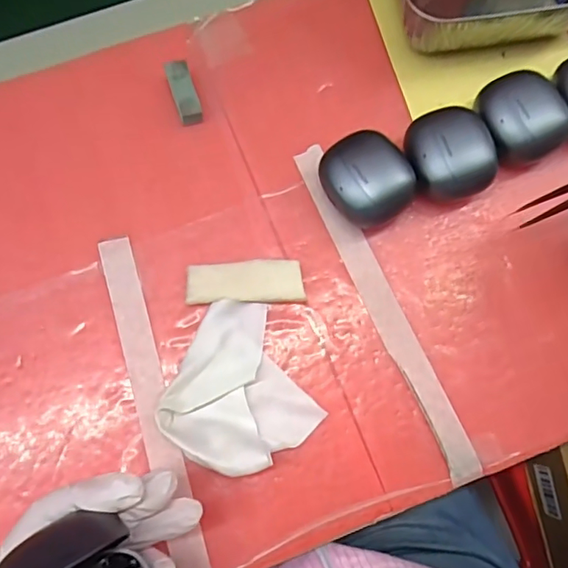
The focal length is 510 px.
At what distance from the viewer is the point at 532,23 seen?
0.318m

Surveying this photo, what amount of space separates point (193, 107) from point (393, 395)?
0.218 metres

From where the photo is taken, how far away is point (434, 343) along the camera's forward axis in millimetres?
303

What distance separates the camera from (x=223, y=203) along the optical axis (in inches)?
12.87

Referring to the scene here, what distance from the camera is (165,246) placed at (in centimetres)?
32.0

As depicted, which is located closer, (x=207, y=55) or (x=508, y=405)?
(x=508, y=405)

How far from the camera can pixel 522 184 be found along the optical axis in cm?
32.4

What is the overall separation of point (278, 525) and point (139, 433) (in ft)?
0.308

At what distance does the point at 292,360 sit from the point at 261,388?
2.4 centimetres

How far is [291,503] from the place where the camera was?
0.283 metres

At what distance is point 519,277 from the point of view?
31.3cm

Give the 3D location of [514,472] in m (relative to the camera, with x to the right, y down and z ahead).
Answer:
(0.255, 0.209, 0.564)

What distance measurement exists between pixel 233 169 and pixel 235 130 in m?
0.028

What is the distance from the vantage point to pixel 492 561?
43.3cm

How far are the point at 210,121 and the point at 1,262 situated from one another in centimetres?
16.2

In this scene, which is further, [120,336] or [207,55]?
[207,55]

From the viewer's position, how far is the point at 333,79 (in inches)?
13.56

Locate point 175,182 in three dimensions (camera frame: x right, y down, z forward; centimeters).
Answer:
(-7.0, -6.6, 33.1)

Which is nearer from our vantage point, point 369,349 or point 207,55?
point 369,349

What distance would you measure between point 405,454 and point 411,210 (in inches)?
5.84

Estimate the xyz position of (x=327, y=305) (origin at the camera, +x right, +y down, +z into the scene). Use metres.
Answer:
(0.026, 0.013, 0.308)
